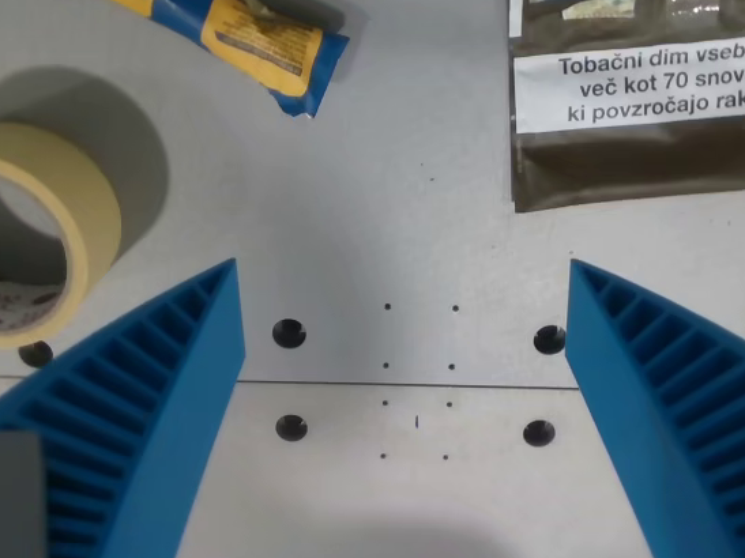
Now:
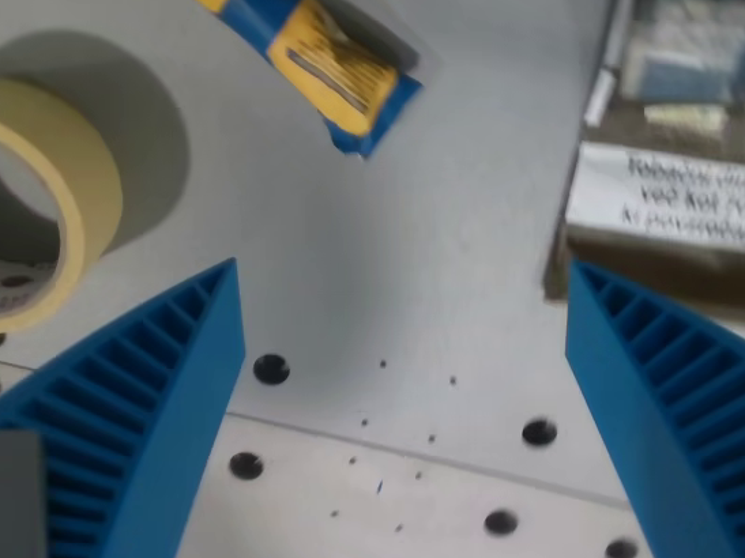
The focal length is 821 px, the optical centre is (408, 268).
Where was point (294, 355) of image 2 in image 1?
[308, 317]
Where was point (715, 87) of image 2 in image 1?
out of view
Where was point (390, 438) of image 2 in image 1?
[413, 375]
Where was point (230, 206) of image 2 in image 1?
[214, 191]
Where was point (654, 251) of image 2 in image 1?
[608, 142]
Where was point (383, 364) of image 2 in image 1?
[387, 306]
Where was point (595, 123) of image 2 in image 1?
[518, 35]
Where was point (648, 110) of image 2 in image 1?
[566, 13]
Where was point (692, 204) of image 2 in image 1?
[632, 90]
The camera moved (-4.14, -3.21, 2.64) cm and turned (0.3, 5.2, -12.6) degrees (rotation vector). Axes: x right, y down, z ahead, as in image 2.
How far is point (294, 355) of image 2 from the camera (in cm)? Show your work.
In image 1: (308, 317)
Lens distortion: small
With the camera's turn undone = (308, 317) rotated by (-0.3, -5.2, 12.6) degrees = (223, 290)
Parallax in x = 223 - 294 = -71 px
Pixels from centre = 223 - 408 = -185 px
Depth = (focal length * move right - pixels from centre * move ahead) / parallax = (821 * (-4.14) - (-185) * 2.64) / (-71) = (-3398.94 - (-488.4)) / (-71) = -2910.54 / (-71) = 41.0 cm
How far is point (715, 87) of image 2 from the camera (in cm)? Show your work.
In image 1: out of view, so can't triangulate
Depth: about 32.5 cm
